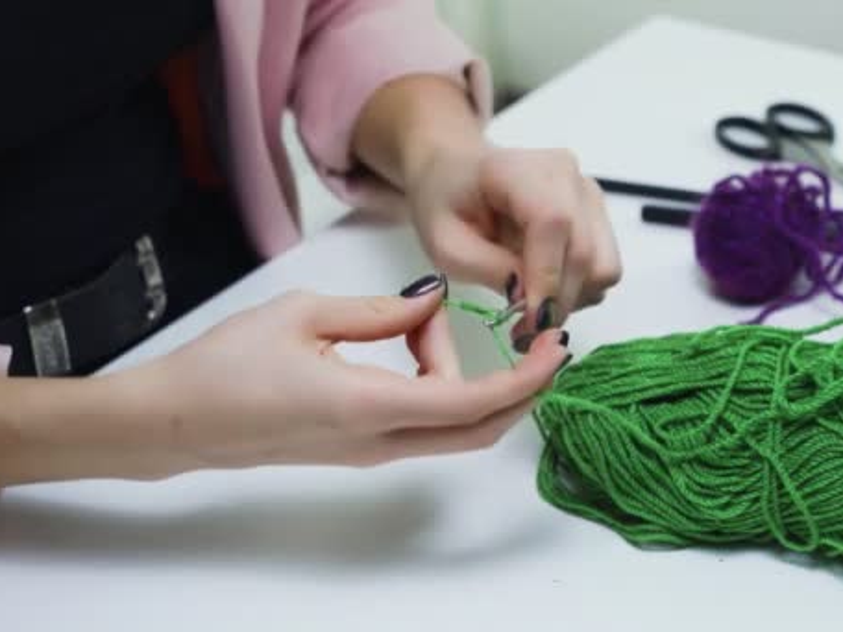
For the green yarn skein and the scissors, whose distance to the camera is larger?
It's the scissors.
